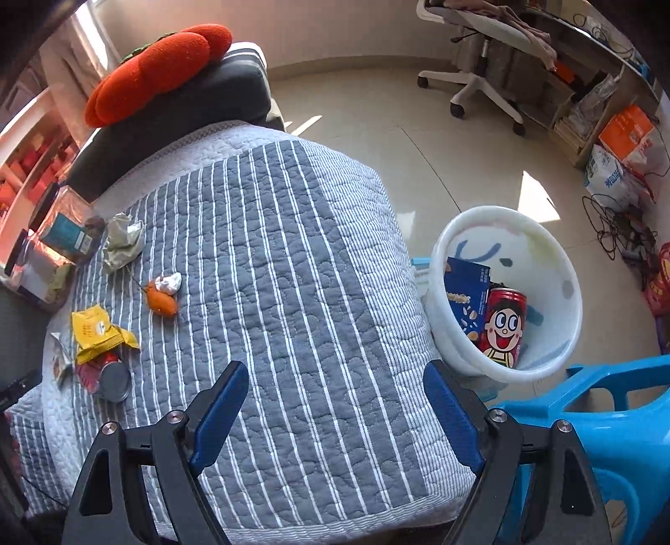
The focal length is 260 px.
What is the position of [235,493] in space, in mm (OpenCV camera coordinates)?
(-98, 193, 181)

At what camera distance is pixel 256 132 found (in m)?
0.370

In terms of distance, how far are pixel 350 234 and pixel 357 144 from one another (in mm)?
635

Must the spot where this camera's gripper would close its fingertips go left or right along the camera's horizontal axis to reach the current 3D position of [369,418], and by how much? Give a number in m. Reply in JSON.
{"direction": "right", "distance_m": 0.027}

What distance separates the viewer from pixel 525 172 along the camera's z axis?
2.225 ft

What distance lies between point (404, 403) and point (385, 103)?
1.117m

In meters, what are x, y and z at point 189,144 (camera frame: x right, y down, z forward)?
(-0.282, -0.289, 0.376)

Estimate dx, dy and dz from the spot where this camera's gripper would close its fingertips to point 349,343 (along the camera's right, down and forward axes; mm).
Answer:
(11, 9, 105)

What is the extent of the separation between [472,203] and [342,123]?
55.0 cm

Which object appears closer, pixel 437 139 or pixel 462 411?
pixel 462 411

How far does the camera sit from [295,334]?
243mm

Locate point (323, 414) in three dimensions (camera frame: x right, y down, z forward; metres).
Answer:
(-0.012, 0.105, 0.210)

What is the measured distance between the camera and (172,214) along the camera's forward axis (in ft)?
1.023

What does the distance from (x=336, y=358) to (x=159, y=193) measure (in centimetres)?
37.6

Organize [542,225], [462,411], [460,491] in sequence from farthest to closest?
[542,225] > [460,491] > [462,411]

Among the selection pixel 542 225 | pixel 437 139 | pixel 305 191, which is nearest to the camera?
pixel 305 191

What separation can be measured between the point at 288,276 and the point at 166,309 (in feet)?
0.471

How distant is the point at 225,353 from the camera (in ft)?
0.779

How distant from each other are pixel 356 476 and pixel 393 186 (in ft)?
2.209

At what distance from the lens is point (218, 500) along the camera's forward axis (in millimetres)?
178

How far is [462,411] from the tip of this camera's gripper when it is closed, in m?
0.070

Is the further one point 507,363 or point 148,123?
point 148,123

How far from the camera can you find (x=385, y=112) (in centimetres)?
82.1

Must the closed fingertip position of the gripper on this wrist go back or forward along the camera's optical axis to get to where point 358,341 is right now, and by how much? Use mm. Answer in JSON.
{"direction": "forward", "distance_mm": 106}

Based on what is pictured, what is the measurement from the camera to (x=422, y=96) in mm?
881

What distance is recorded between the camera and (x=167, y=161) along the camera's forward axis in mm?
363

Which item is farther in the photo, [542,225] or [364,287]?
[542,225]
